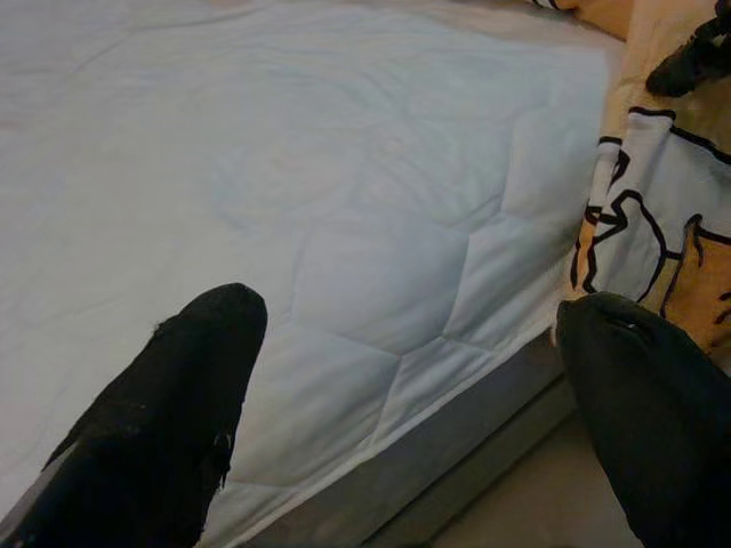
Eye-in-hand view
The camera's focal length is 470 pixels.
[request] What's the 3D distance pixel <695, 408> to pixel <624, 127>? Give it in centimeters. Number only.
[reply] 36.8
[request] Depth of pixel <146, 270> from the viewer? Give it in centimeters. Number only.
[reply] 37.8
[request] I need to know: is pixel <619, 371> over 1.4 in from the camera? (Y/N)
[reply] Y
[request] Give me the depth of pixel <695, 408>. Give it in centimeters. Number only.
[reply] 6.3
